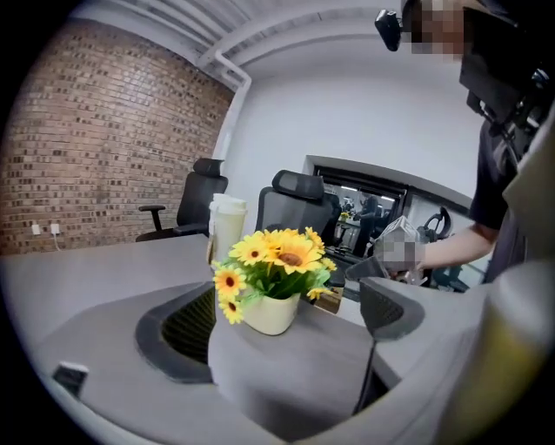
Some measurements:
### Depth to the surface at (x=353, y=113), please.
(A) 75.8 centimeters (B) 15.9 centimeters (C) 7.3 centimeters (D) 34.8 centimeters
(A)

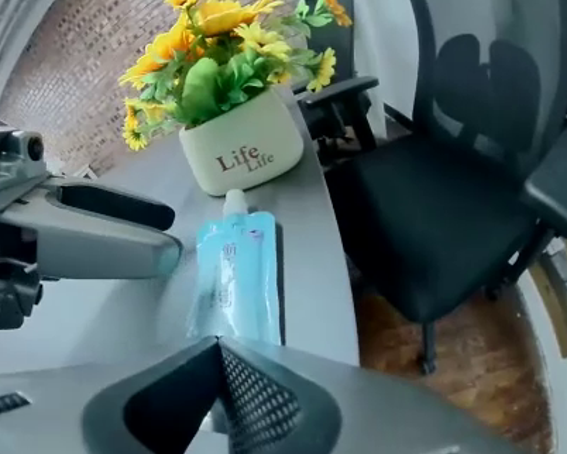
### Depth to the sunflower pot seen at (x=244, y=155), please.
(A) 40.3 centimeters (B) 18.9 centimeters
(B)

